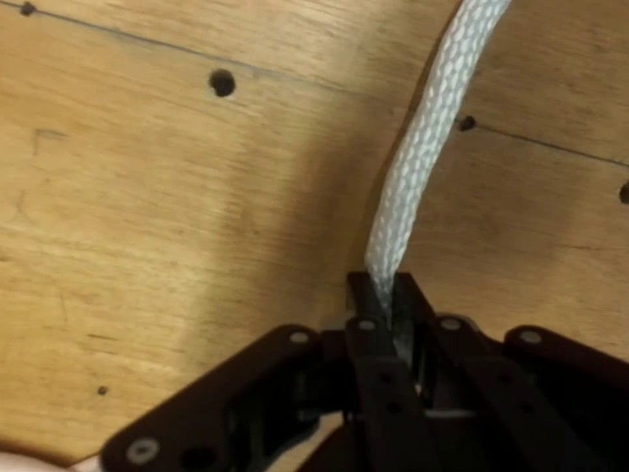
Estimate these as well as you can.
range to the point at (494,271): 7.7 in
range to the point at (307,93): 6.9 in
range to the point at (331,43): 6.8 in
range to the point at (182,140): 7.0 in
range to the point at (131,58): 6.7 in
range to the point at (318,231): 7.4 in
